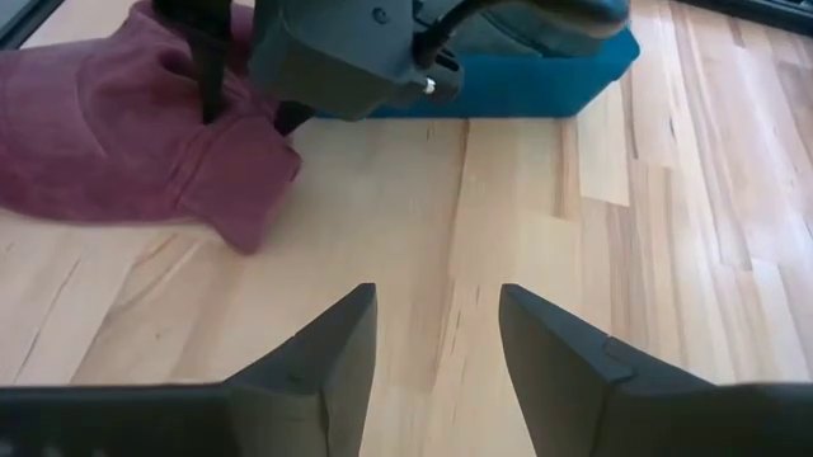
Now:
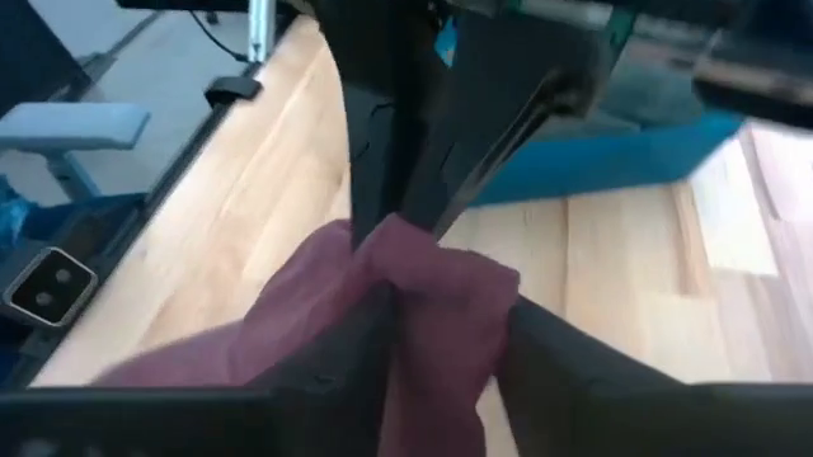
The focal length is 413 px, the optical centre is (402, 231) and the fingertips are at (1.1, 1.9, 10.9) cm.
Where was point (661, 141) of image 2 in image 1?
[558, 73]
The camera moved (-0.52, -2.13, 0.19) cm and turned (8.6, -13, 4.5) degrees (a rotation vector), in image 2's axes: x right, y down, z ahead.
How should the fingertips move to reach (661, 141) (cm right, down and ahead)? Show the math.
Same point in image 1: (558, 73)
Lens distortion: small
With the camera's turn undone = (558, 73) rotated by (-8.6, 13, -4.5) degrees = (654, 111)
Shift in y = 111 - 141 = -30 px
Pixels from centre = 111 - 231 = -120 px
Depth = (focal length * move down - pixels from centre * move ahead) / shift = (413 * (-2.13) - (-120) * 0.19) / (-30) = (-879.69 - (-22.8)) / (-30) = -856.89 / (-30) = 28.6 cm
Right of the camera ~ 18.1 cm
Down from the camera ~ -6.3 cm
Offset = (right, down, depth) - fingertips = (18.1, -6.3, 28.6) - (1.1, 1.9, 10.9) = (17.0, -8.2, 17.7) cm
Would closing now pinch that exact spot? no
